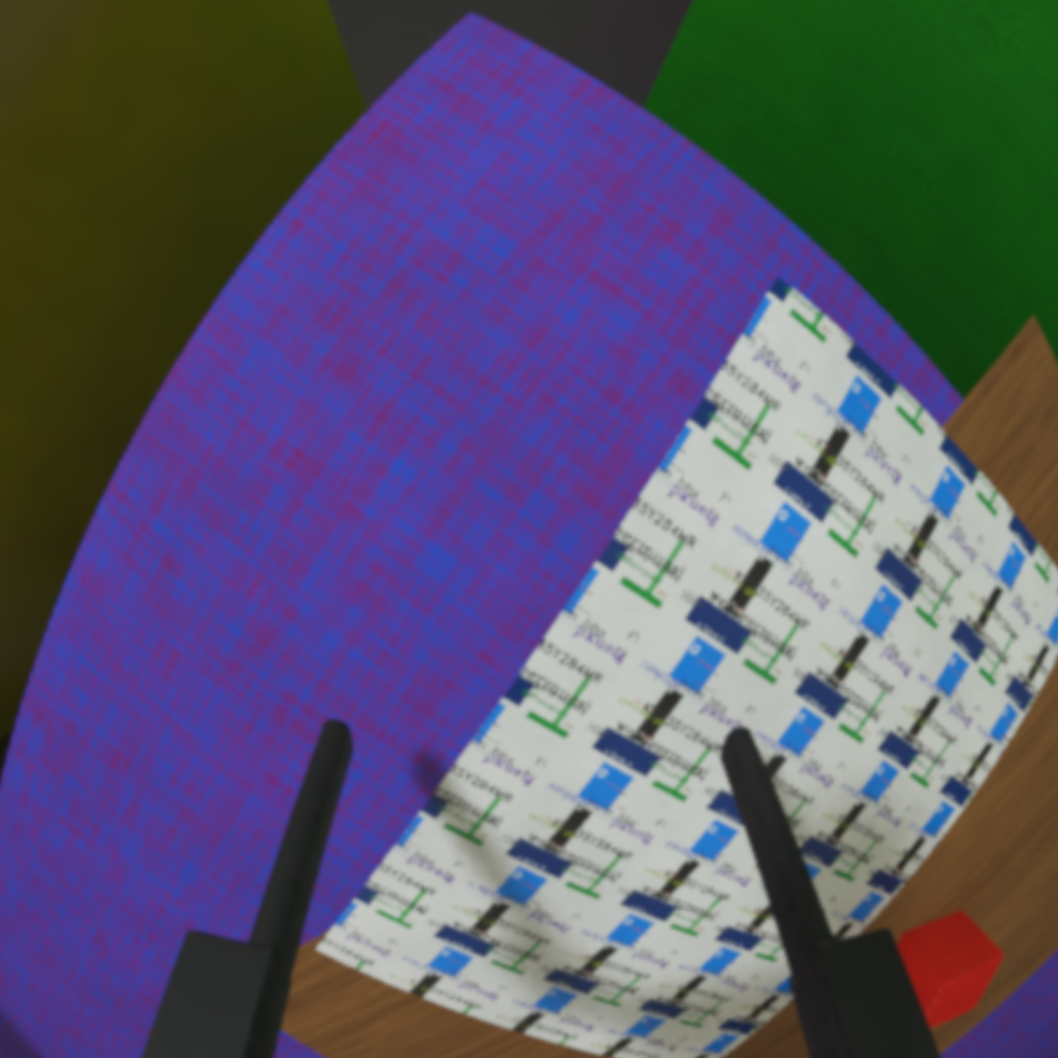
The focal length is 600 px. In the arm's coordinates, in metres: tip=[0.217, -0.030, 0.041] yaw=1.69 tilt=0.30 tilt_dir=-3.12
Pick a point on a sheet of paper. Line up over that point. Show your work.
Sheet of paper: at (684, 633)
Spot straight below the gripper: (532, 698)
Error right in the picture ≈ 0.046 m
Error up in the picture ≈ 0.022 m
Picture right, in the arm's axes = (cos(yaw), sin(yaw)) = (cos(1.69), sin(1.69)) = (-0.119, 0.993)
Picture up, in the arm's axes = (-sin(yaw), cos(yaw)) = (-0.993, -0.119)
Move = error right × picture right + error up × picture up = 0.046 × (-0.119, 0.993) + 0.022 × (-0.993, -0.119) = (-0.027, 0.043) m
New position = tip + move = (0.217, -0.030) + (-0.027, 0.043) = (0.190, 0.013) m
Distance to move = √((-0.027)² + 0.043²) = 0.051 m
Lined up already (within 0.02 m)? 0.051 ≥ 0.02, so no
